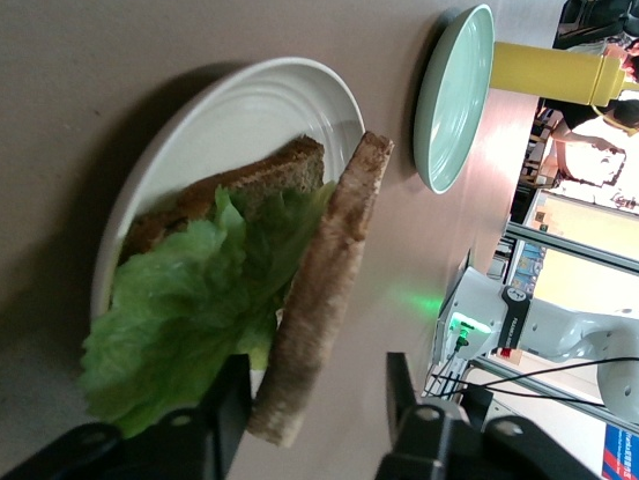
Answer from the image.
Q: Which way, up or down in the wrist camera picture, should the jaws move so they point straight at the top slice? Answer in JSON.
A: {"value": "up"}
